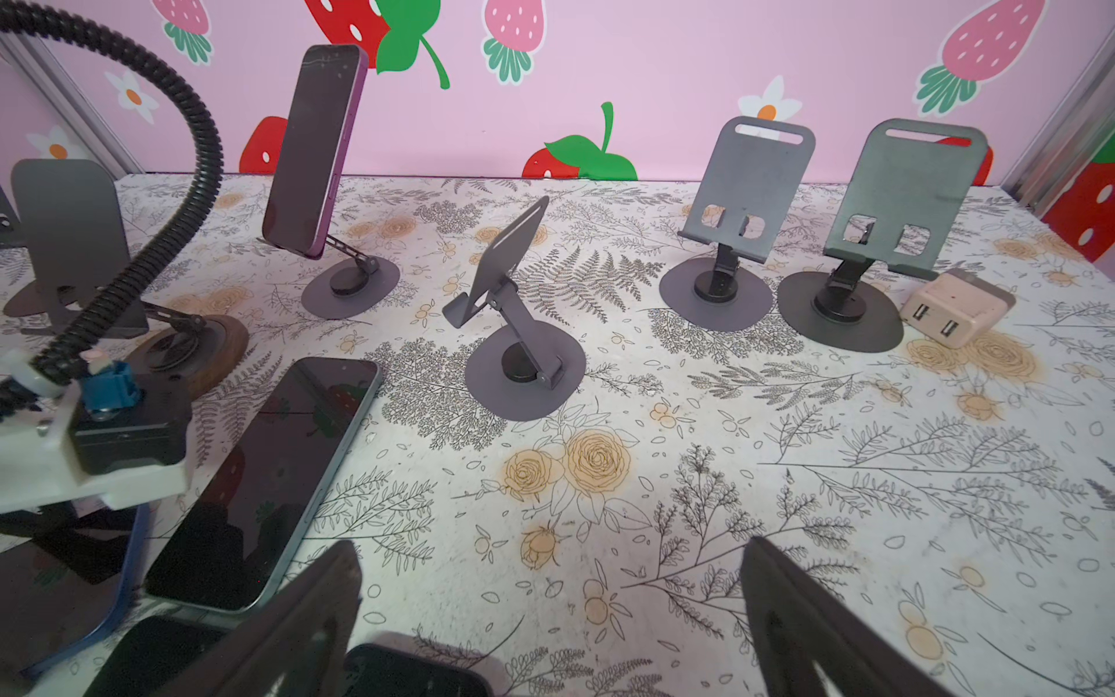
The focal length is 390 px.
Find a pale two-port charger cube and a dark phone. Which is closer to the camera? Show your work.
Pale two-port charger cube: pixel (958, 306), depth ≈ 25.7 cm
Dark phone: pixel (90, 567), depth ≈ 20.9 cm
Comparison: 20.9 < 25.7
Closer: dark phone
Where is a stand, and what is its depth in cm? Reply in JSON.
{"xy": [756, 168], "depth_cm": 25.9}
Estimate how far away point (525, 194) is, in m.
0.45
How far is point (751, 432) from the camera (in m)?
0.24
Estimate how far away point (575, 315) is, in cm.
31.5
